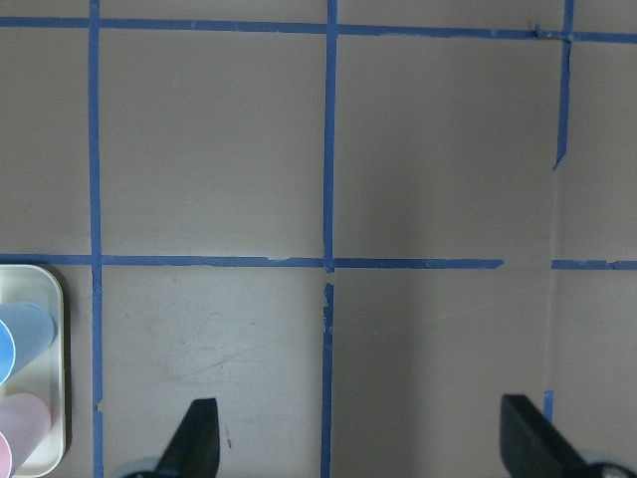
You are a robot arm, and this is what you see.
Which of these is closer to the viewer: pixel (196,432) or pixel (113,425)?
pixel (196,432)
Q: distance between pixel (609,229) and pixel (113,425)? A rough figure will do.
56 cm
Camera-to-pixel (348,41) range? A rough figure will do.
47 cm
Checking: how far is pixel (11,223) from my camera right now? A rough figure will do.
47 cm
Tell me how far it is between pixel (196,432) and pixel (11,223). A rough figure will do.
45 cm
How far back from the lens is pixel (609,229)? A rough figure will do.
49 cm
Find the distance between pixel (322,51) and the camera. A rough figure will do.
47 cm
